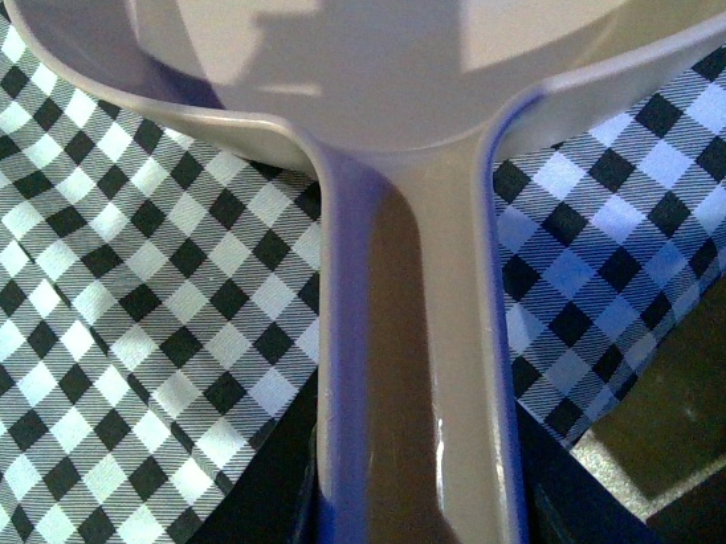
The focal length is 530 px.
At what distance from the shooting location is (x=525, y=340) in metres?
0.151

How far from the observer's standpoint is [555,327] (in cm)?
15.1

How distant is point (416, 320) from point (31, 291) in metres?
0.152

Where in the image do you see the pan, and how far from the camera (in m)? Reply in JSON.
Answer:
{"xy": [395, 24], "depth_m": 0.165}

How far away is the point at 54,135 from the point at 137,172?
0.040 m

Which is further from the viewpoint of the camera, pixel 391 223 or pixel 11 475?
pixel 11 475

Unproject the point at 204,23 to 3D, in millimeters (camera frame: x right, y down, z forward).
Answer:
(-52, -82, 172)

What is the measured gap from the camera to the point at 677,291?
0.158 m

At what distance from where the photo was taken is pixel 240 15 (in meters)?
0.172

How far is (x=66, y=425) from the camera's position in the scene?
169mm

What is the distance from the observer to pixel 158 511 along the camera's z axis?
158 mm

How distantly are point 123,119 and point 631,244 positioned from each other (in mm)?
170

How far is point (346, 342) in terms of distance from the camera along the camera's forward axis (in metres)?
0.082

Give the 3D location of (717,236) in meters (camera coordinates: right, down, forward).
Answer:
(0.104, -0.011, 0.156)

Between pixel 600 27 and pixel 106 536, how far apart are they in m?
0.208

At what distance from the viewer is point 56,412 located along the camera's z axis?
0.558 ft

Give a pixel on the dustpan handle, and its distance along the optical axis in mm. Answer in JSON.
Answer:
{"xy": [412, 383], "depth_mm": 89}

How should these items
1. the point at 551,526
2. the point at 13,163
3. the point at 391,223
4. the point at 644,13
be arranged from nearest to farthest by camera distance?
the point at 551,526, the point at 391,223, the point at 644,13, the point at 13,163

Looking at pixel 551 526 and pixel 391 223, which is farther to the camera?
pixel 391 223
